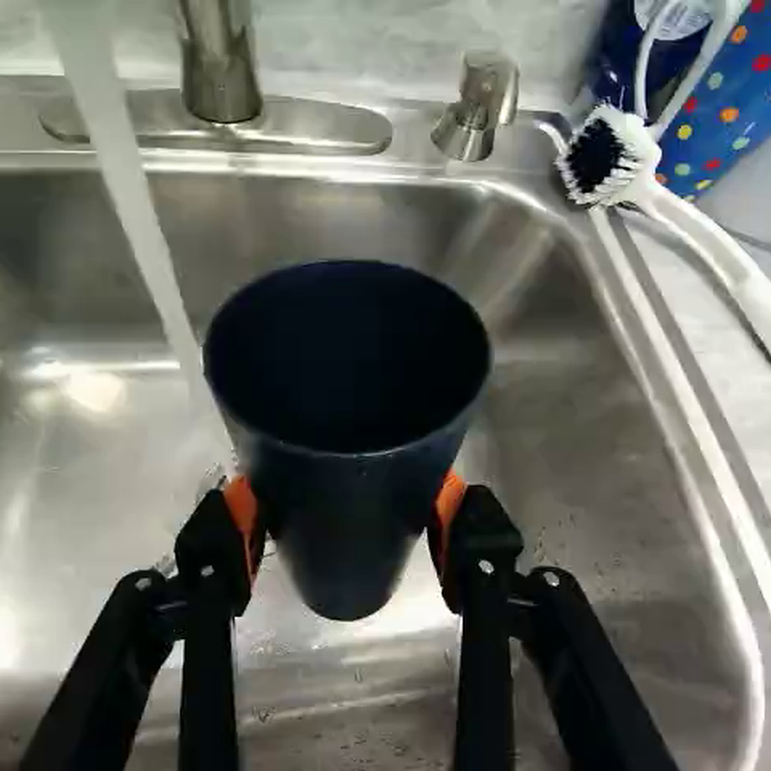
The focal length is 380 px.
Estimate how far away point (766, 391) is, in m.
0.259
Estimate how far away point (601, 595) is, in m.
0.281
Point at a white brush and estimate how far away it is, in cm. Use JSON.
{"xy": [715, 241], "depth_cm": 28.0}
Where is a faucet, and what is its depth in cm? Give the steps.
Location: (220, 65)
Opposite edges: (181, 63), (252, 59)
Size in pixels = sqrt((252 - 181)^2 + (63 - 59)^2) = 71 px
True size ≈ 4.5 cm
Distance from the camera = focal length * true size / size in pixels = 380 * 4.5 / 71 = 24.1 cm
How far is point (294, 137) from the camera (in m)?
0.292
